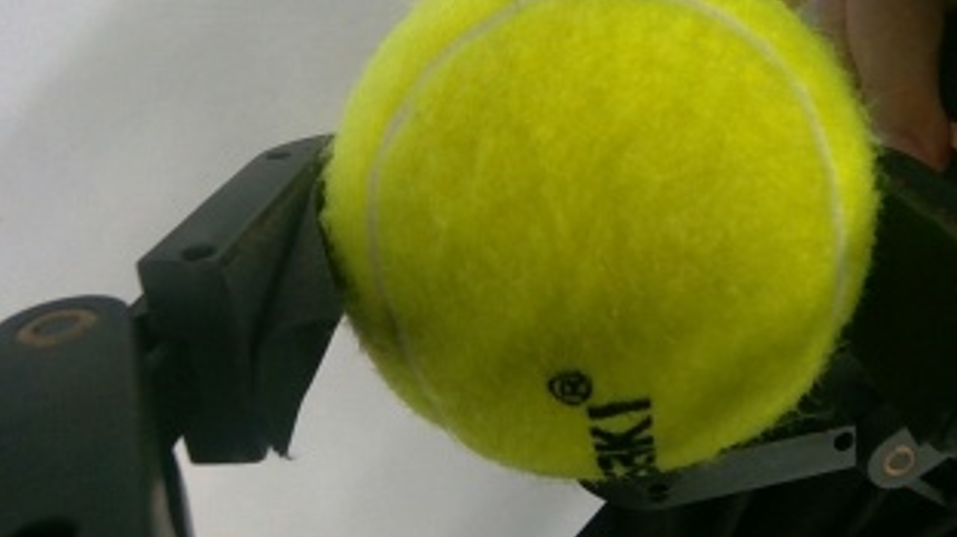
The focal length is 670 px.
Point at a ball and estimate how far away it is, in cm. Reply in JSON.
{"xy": [596, 204], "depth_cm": 7.3}
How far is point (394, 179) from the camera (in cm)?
7.9
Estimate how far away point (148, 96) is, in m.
0.154
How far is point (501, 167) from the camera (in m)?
0.074
